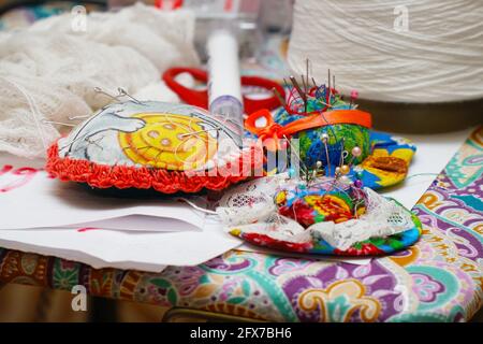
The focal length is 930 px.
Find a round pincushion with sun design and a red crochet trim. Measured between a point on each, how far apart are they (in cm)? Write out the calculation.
Round pincushion with sun design: pixel (152, 148), depth ≈ 44.3 cm
Red crochet trim: pixel (145, 174), depth ≈ 43.8 cm
Gap across the image ≈ 1.3 cm
Depth gap = 44.3 - 43.8 = 0.5 cm
Total distance = sqrt(gap across the image^2 + depth gap^2) = sqrt(1.3^2 + 0.5^2) = 1.4 cm
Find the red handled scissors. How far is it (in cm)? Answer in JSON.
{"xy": [204, 94], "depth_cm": 59.2}
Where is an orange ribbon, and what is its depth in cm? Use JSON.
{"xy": [302, 124], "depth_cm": 48.1}
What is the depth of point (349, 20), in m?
0.536
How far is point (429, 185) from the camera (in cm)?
49.8
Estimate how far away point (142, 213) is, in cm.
43.9
